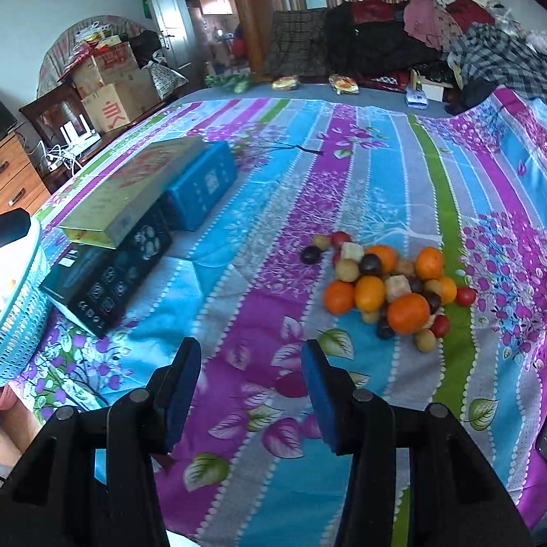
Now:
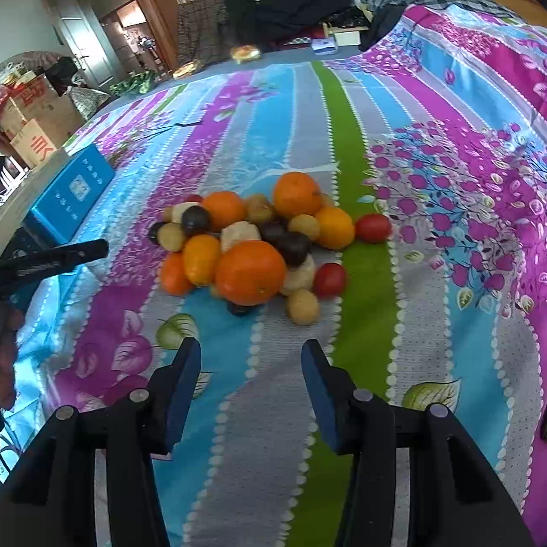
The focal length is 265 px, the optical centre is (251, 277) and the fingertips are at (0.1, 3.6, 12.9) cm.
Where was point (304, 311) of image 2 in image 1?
[429, 344]
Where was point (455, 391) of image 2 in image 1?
[495, 406]
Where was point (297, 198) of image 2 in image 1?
[434, 268]
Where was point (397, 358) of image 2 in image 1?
[469, 381]
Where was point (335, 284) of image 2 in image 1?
[443, 329]
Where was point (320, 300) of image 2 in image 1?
[436, 338]
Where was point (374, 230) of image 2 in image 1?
[466, 299]
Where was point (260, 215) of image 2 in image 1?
[406, 270]
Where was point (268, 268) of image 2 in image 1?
[424, 314]
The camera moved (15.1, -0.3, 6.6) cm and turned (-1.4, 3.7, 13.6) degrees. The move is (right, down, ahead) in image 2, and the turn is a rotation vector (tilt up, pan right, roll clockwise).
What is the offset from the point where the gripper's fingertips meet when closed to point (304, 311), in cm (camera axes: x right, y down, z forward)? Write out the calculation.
Same point in image 1: (429, 344)
Lens distortion: too large to triangulate
Depth by eye ≈ 18.1 cm
Right of the camera = (x − centre x) × depth ÷ focal length = (304 − 251) × 18.1 ÷ 265 = 3.6 cm
Down from the camera = (y − centre y) × depth ÷ focal length = (311 − 277) × 18.1 ÷ 265 = 2.3 cm
From the fingertips = (right, down, depth) − fingertips = (3.6, 2.3, 18.1) − (0.1, 3.6, 12.9) = (3.5, -1.3, 5.2) cm
Between the fingers? no
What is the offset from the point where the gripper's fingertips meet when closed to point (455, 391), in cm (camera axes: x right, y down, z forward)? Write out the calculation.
Same point in image 1: (495, 406)
Lens distortion: too large to triangulate
Depth by eye ≈ 12.6 cm
Right of the camera ≈ 13.8 cm
Down from the camera ≈ 7.8 cm
From the fingertips = (right, down, depth) − fingertips = (13.8, 7.8, 12.6) − (0.1, 3.6, 12.9) = (13.7, 4.2, -0.3) cm
Between the fingers? no
